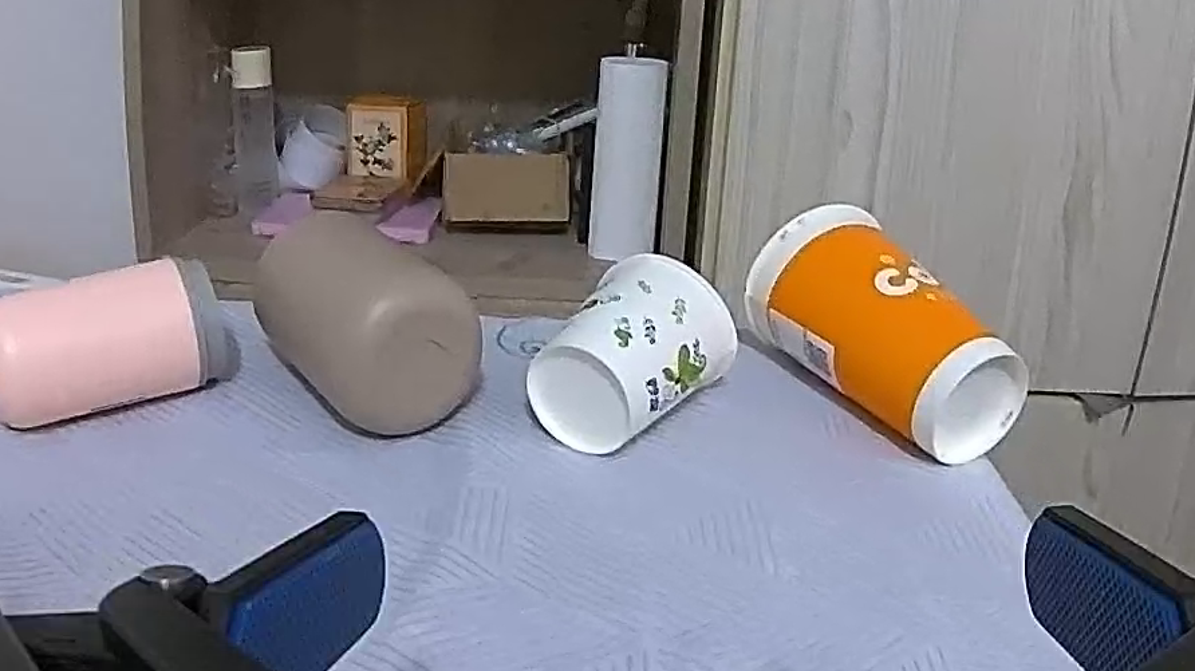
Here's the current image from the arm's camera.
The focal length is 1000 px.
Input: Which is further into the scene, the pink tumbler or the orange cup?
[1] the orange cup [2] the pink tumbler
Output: 1
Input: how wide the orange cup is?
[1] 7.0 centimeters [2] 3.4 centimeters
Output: 1
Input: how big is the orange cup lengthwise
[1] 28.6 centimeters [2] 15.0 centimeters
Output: 2
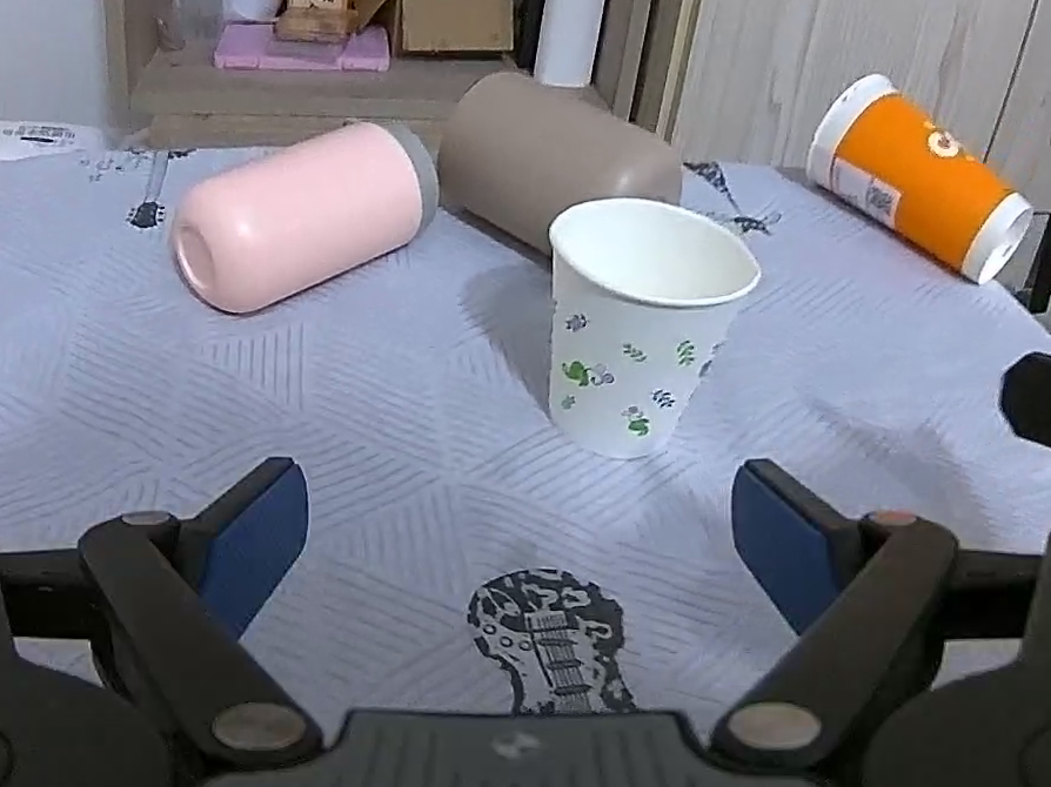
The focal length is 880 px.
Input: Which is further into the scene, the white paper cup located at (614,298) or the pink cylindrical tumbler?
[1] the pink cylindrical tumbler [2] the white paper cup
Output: 1
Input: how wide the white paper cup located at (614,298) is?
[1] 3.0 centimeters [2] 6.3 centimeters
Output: 2
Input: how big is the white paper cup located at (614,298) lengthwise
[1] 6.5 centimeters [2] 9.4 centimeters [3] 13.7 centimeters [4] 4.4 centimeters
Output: 2
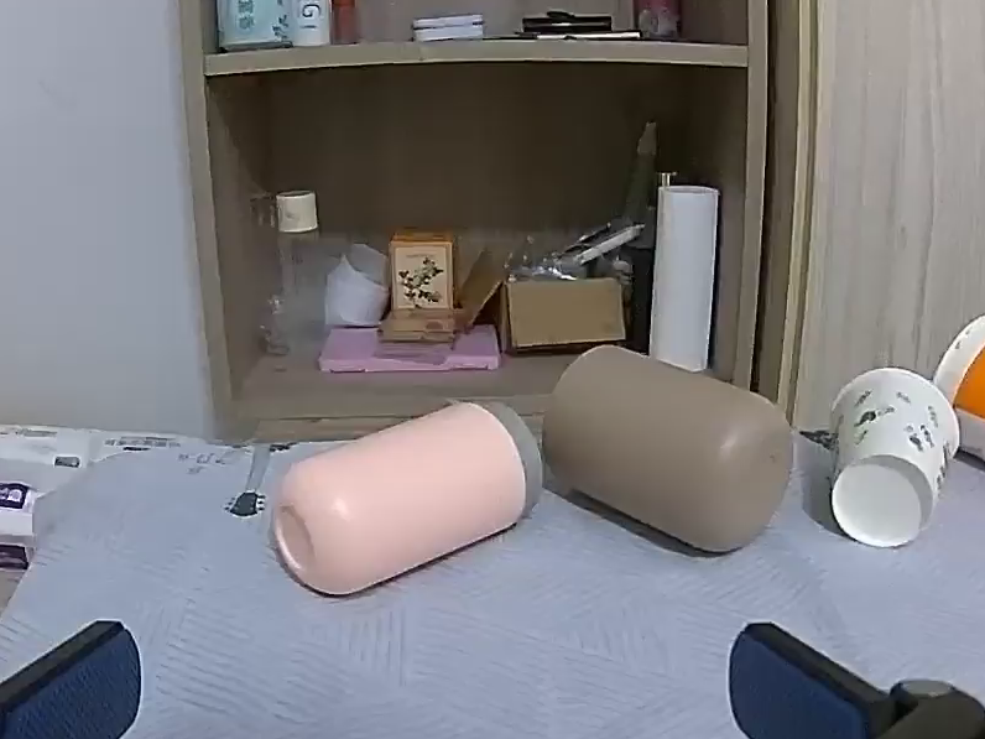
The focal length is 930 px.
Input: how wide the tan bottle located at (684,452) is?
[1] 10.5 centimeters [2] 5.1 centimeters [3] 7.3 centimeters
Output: 3
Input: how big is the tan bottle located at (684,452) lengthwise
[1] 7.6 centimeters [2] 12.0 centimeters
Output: 2
